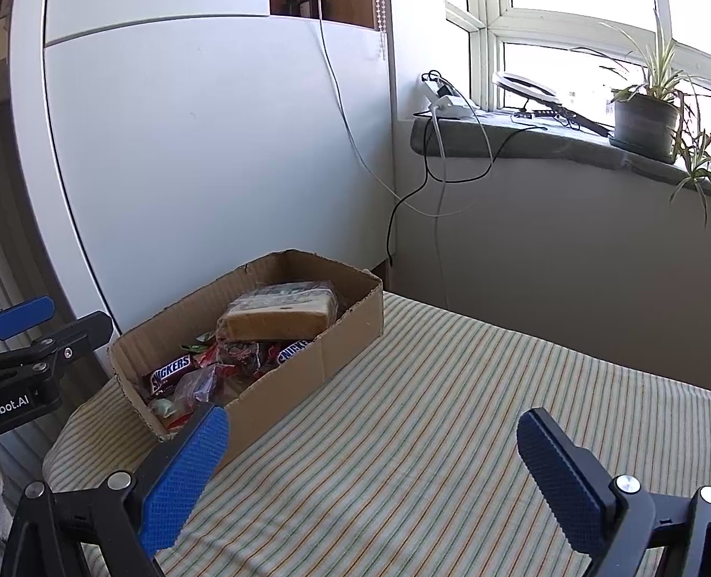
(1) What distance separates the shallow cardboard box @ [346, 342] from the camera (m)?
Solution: 0.324
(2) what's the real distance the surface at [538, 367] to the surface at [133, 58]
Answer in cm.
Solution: 53.9
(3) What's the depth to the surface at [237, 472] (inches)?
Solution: 9.4
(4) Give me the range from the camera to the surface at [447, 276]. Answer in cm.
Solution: 73.8
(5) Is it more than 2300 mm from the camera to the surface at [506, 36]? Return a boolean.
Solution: false
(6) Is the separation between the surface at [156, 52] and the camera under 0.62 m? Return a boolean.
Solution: true
